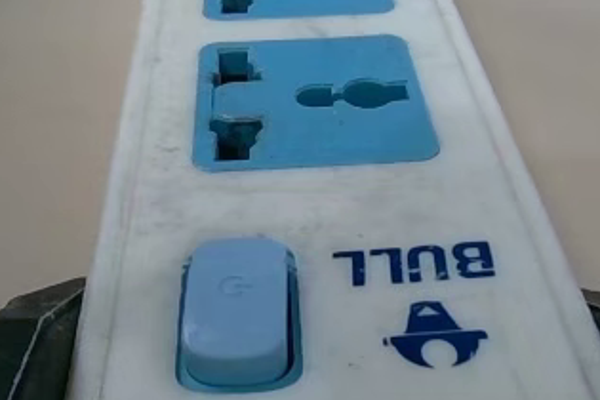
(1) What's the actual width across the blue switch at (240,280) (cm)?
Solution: My estimate is 1.1 cm.
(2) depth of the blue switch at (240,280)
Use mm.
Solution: I'd estimate 74 mm.
